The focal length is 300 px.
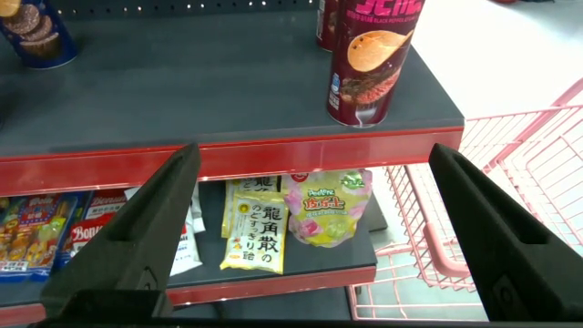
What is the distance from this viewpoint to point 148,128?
30.0 centimetres

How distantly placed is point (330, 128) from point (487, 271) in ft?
0.734

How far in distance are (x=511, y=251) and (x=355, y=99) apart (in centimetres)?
22.0

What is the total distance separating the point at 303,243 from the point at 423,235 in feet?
0.861

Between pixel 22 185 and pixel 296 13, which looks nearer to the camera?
pixel 22 185

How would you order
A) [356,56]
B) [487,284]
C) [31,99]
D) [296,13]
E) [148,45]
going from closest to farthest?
[487,284] → [356,56] → [31,99] → [148,45] → [296,13]

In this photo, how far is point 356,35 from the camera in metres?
0.239

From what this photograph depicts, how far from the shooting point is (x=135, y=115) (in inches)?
12.40

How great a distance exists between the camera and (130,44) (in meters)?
0.424

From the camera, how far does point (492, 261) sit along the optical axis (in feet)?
0.291

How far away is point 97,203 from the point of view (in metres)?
0.711

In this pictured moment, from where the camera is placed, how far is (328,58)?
15.58 inches

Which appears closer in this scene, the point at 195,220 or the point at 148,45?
the point at 148,45

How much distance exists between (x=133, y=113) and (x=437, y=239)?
44.8cm

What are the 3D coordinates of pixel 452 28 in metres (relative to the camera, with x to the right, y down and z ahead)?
(1.322, -1.111, 2.387)

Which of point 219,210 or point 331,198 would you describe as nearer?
point 331,198

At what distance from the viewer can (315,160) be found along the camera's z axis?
311mm

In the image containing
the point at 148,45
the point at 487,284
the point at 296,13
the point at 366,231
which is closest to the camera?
the point at 487,284

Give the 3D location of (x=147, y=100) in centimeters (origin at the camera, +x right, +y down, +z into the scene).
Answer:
(-16.0, -7.3, 33.3)

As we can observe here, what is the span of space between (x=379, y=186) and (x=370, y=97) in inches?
45.62

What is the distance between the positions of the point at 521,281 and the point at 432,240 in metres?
0.420

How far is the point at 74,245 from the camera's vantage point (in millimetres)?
628

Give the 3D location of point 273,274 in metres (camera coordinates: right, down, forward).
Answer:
(-0.033, 0.229, 0.624)
